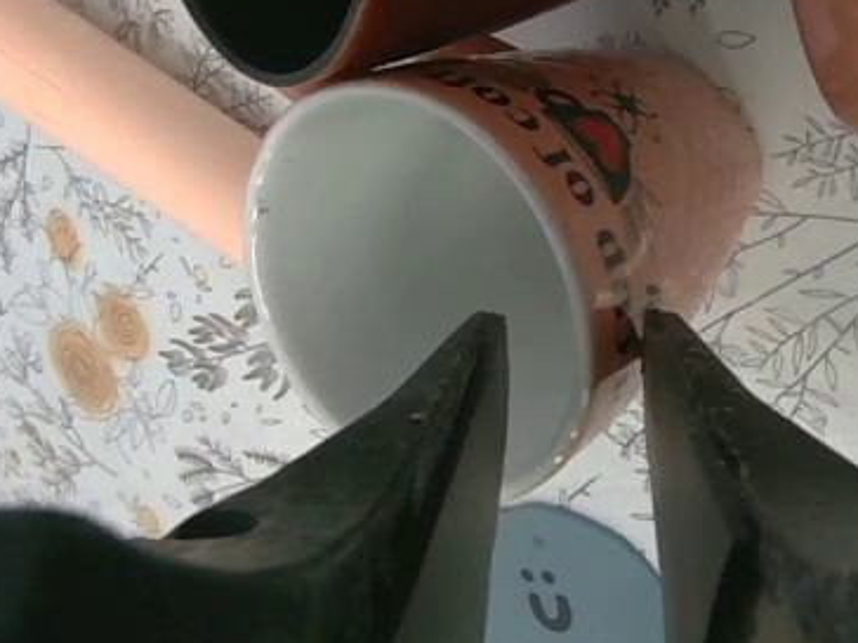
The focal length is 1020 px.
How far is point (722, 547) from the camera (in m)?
0.067
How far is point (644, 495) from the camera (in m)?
0.263
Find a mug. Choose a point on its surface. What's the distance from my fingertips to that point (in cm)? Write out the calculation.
Where the fingertips would meet: at (574, 337), depth: about 14.9 cm
Mug: at (524, 187), depth: about 13.5 cm
Ahead = object depth - fingertip depth = 13.5 - 14.9 = -1.4 cm
Right of the fingertips: about -0.7 cm
Down from the fingertips: about -2.1 cm
Total distance = sqrt(ahead^2 + right^2 + down^2) = sqrt((-1.4)^2 + (-0.7)^2 + (-2.1)^2) = 2.6 cm
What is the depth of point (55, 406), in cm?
41.0
